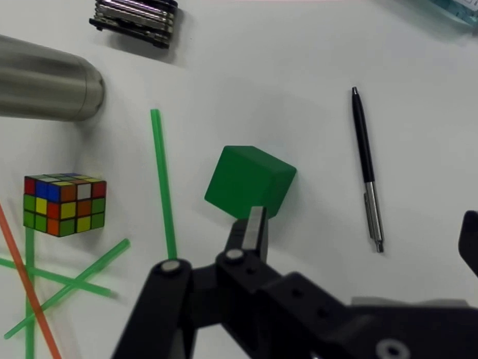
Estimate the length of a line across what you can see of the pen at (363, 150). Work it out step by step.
True span ≈ 13.6 cm
Edges: (353, 87), (379, 252)
Span in pixels = sqrt((379 - 353)^2 + (252 - 87)^2) = 167 px
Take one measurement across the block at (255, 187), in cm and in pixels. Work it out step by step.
True span ≈ 6.4 cm
Edges: (215, 168), (283, 200)
Span in pixels = sqrt((283 - 215)^2 + (200 - 168)^2) = 75 px
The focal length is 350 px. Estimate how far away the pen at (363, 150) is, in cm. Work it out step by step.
Distance from the camera = focal length * true span / span in pixels = 350 * 13.6 / 167 = 28.5 cm
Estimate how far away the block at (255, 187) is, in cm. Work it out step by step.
Distance from the camera = focal length * true span / span in pixels = 350 * 6.4 / 75 = 29.9 cm
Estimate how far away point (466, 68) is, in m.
0.259
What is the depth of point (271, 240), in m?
0.330
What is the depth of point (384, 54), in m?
0.278
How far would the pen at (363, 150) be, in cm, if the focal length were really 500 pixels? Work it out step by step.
Distance from the camera = focal length * true span / span in pixels = 500 * 13.6 / 167 = 40.7 cm
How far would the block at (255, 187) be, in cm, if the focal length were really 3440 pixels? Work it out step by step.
Distance from the camera = focal length * true span / span in pixels = 3440 * 6.4 / 75 = 293.5 cm
